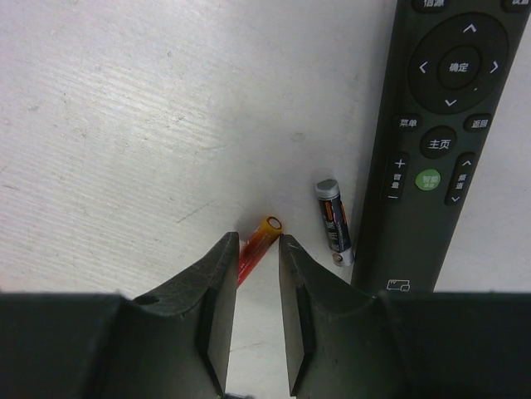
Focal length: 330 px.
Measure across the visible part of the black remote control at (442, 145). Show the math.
Actual size ≈ 3.8 cm
Opposite edges: (377, 134), (481, 152)
Size in pixels = √((481 − 377)² + (152 − 134)²) = 106 px
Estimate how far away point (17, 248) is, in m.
0.162
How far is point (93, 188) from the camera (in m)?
0.143
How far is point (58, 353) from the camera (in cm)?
3.0
